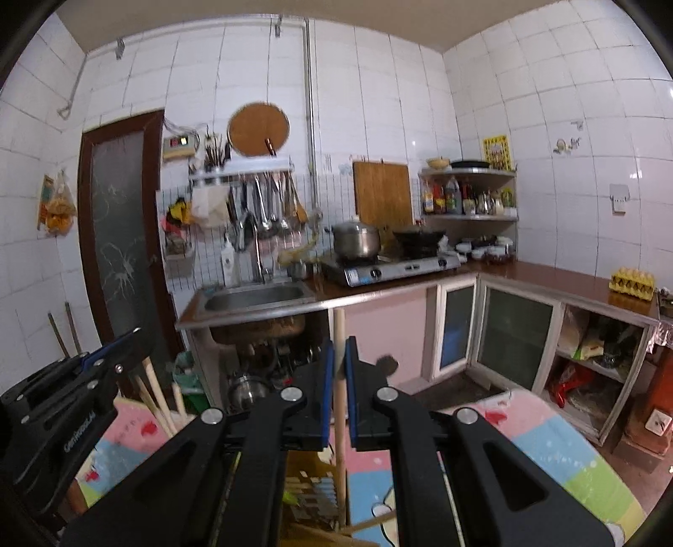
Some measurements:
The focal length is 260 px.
The surface at x=148, y=427 vs the surface at x=121, y=236, which is nearer the lens?
surface at x=148, y=427
please estimate depth for the surface at x=328, y=146
Report lengths in m.
1.49
Tell me which of the surface at x=463, y=140 and the surface at x=411, y=369 is more distant from the lens.
surface at x=463, y=140
